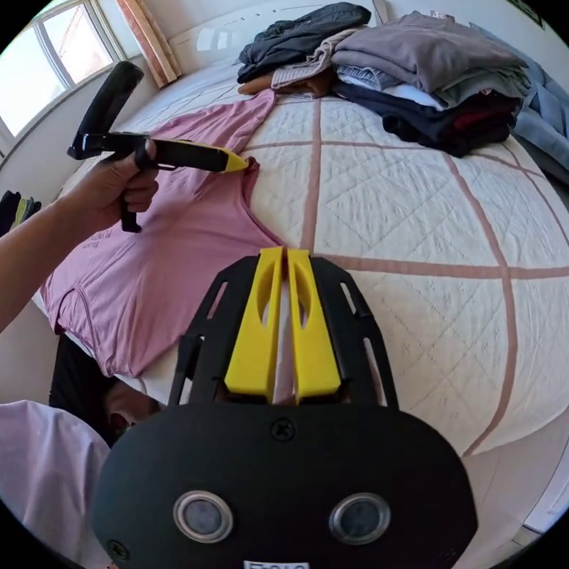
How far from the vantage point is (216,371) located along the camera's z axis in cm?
6.4

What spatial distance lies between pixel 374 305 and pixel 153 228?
283 millimetres

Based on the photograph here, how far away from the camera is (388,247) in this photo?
0.539ft

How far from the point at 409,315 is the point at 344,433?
0.125m

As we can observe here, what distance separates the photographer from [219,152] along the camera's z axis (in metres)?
0.202

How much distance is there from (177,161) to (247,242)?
13.1 cm

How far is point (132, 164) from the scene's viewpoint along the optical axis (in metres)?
0.159

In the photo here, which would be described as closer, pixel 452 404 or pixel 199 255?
pixel 452 404

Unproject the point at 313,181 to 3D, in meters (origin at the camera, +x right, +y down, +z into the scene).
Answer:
(0.034, -0.118, 0.217)

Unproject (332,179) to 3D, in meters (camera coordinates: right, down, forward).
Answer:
(0.055, -0.120, 0.213)

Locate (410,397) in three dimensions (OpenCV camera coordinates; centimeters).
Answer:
(9.1, 8.3, 11.9)

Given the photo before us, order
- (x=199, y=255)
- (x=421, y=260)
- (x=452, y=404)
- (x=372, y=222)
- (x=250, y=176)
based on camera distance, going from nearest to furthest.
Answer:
(x=452, y=404) < (x=421, y=260) < (x=372, y=222) < (x=199, y=255) < (x=250, y=176)

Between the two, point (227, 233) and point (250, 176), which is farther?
point (250, 176)

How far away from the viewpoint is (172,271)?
20.7 cm

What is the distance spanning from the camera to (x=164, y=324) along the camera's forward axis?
18.9 centimetres

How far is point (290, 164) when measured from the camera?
0.240 meters

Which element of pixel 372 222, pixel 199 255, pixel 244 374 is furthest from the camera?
pixel 199 255

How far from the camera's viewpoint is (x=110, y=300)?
8.71 inches

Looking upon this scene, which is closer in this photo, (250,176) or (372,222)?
(372,222)

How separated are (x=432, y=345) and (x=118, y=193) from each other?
1.137ft

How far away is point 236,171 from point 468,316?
30.7 centimetres

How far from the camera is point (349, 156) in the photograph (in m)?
0.230

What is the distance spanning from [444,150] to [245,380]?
13.99 inches
